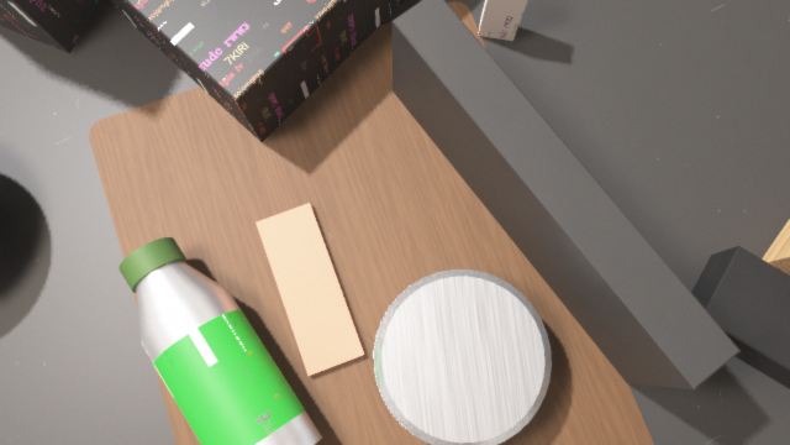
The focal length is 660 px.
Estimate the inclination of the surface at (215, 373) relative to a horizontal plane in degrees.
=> 7 degrees.
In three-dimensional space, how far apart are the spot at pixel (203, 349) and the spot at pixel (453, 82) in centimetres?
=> 16.4 cm.
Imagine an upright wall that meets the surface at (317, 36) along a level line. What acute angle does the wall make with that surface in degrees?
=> 0 degrees.
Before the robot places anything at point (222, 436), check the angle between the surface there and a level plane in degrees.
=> 23 degrees.
